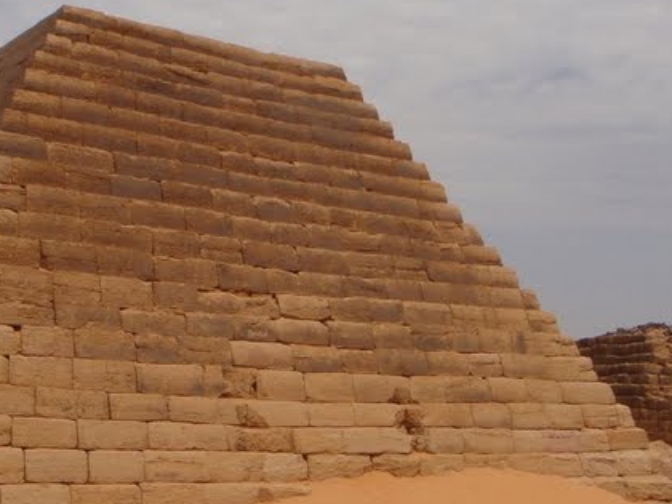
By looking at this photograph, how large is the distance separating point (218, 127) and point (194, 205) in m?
1.11

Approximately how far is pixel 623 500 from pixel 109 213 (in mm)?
5492

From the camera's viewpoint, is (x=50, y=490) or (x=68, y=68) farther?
(x=68, y=68)

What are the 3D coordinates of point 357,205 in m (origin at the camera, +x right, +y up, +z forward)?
(0.21, 0.46, 10.53)

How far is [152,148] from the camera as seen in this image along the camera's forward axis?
950cm

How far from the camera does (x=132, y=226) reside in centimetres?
893

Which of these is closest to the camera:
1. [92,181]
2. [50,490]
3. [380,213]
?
[50,490]

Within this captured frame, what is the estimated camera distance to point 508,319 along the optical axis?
10.7 meters

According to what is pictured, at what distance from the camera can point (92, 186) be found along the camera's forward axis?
29.2 ft

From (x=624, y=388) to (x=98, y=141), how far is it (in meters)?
16.1

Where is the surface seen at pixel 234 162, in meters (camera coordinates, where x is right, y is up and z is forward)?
(-0.97, 0.85, 9.96)

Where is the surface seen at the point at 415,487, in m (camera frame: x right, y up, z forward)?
(0.68, -2.03, 8.97)

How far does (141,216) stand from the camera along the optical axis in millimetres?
9023

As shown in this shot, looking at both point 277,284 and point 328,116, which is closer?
point 277,284

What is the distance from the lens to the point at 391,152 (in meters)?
11.3

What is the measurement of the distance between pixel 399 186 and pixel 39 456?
4993 mm

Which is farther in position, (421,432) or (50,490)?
(421,432)

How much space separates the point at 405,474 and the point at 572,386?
2415 millimetres

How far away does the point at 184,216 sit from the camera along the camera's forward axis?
30.4ft

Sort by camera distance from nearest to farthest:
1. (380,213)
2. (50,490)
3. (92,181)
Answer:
(50,490) → (92,181) → (380,213)

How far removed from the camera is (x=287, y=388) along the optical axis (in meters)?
8.95

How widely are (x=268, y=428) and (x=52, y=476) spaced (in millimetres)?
1903

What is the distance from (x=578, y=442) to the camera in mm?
10311
